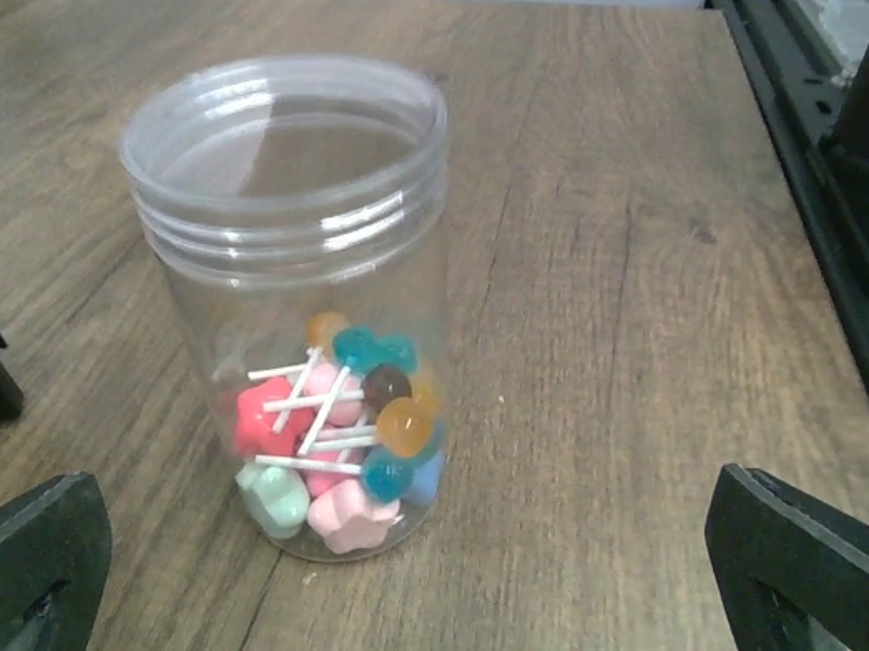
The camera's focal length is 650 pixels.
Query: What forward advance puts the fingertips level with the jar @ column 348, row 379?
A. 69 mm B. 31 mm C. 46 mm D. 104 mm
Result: C
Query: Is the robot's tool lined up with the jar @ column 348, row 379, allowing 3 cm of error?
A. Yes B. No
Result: A
